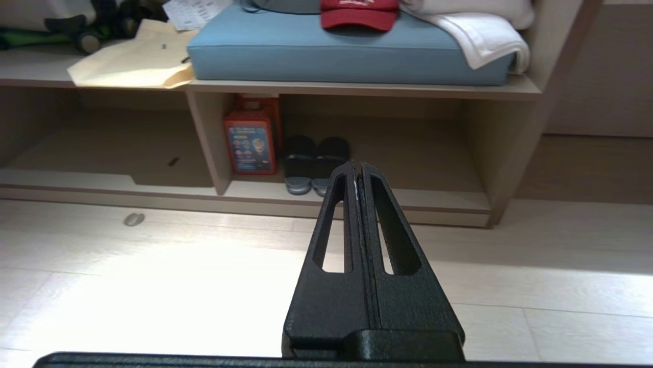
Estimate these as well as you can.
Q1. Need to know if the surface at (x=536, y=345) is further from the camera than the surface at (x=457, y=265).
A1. No

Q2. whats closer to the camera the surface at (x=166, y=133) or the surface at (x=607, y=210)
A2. That would be the surface at (x=607, y=210).

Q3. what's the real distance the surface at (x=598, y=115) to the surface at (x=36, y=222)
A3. Just about 199.2 centimetres.

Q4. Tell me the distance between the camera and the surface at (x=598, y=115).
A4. I'd say 125.4 centimetres.

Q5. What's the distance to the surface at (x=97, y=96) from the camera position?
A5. 136.9 centimetres, roughly.

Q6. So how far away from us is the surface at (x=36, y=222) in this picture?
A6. It's about 102.3 centimetres away.

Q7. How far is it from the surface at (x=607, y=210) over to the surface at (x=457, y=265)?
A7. I'd say 55.5 centimetres.

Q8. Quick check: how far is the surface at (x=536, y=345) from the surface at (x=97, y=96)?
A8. Straight line: 172.3 centimetres.

